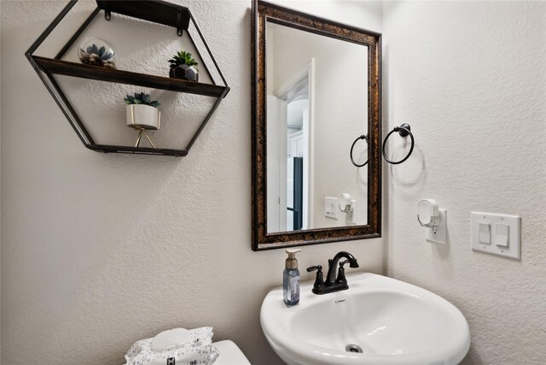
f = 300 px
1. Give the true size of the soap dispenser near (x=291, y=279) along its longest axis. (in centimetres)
15.9 centimetres.
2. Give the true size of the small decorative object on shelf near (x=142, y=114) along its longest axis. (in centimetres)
14.7 centimetres.
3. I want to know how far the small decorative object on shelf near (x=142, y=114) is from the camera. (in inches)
30.1 inches.
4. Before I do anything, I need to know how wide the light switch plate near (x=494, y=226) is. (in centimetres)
10.7 centimetres.
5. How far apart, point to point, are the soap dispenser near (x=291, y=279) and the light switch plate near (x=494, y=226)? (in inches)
22.0 inches.
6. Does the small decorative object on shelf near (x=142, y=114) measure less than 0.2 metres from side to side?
Yes.
